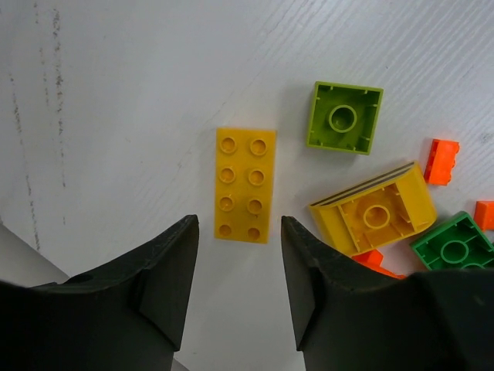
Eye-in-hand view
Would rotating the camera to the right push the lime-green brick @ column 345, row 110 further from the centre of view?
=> No.
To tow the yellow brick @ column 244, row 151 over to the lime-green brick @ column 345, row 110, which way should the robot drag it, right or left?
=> Right.
